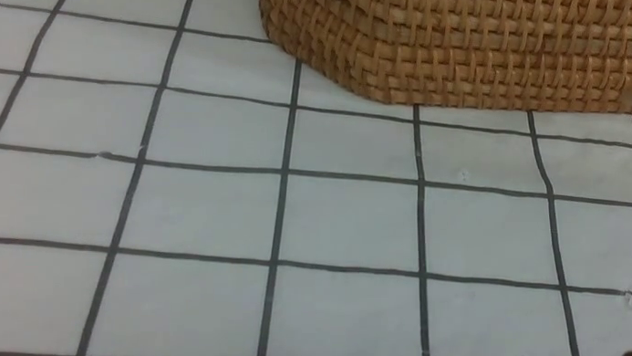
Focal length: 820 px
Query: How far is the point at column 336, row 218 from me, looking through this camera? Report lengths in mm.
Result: I'd say 280 mm.
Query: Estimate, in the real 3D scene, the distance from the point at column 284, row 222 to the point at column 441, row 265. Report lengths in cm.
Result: My estimate is 5.4 cm.
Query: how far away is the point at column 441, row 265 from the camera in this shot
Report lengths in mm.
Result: It's roughly 270 mm from the lens.
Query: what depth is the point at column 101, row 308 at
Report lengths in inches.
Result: Maybe 9.7 in.
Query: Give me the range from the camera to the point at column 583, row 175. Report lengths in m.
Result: I'd estimate 0.310 m.
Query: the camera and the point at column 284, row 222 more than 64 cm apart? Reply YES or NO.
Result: NO
